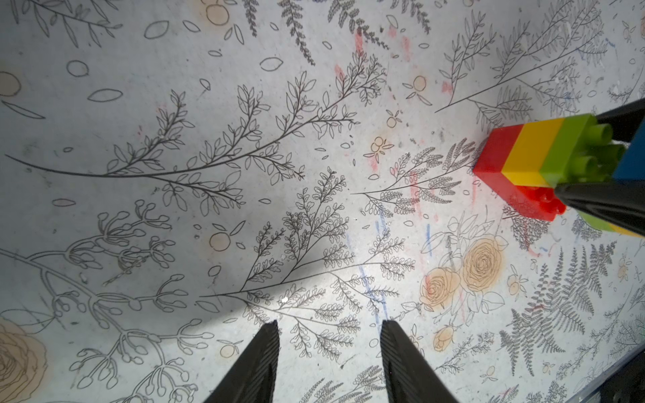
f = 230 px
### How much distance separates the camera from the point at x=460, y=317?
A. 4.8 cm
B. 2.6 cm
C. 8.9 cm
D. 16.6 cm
D

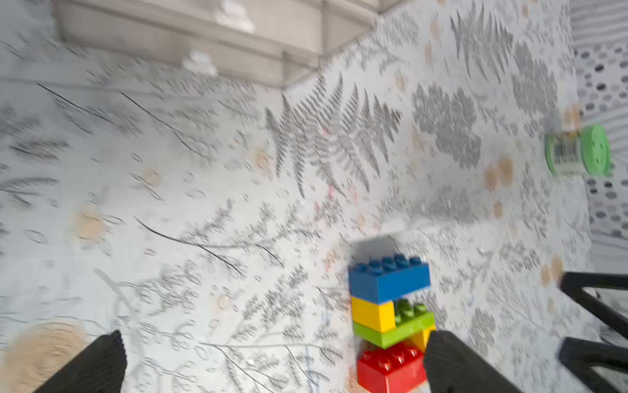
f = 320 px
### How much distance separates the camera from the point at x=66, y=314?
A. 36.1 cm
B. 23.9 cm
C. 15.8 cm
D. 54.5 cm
C

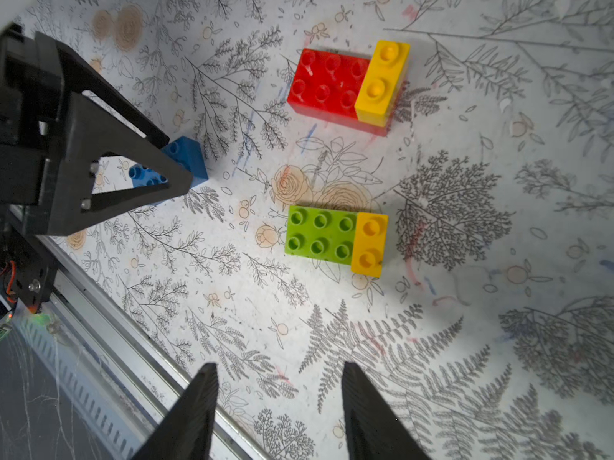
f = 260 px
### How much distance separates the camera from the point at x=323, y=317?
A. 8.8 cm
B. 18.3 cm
B

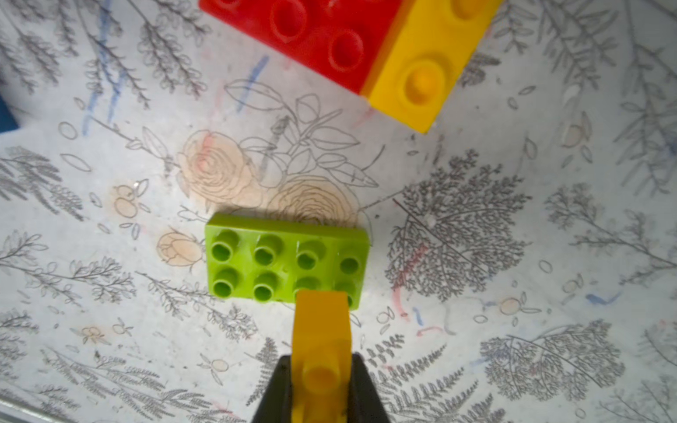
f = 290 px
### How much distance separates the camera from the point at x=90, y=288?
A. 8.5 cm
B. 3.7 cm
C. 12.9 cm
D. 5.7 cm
C

